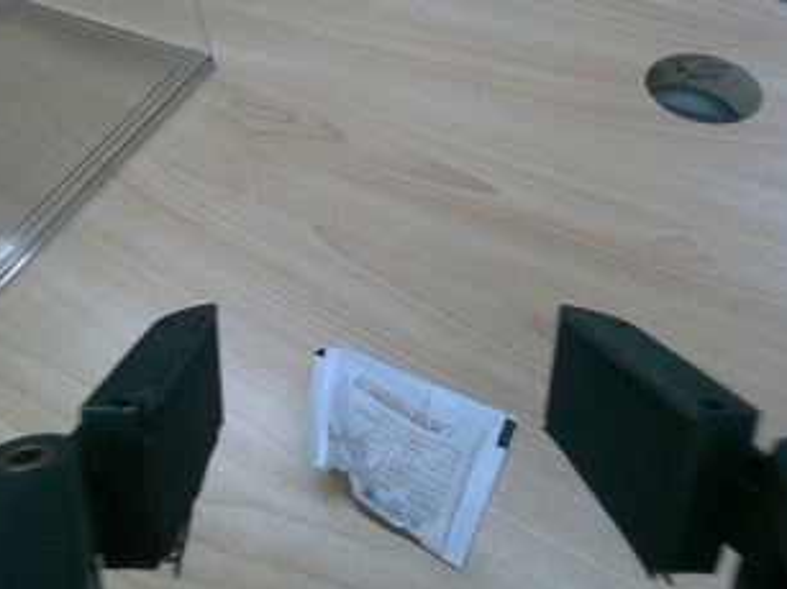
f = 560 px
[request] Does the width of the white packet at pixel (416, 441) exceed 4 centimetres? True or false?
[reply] True
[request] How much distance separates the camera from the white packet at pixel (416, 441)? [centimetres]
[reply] 18 centimetres
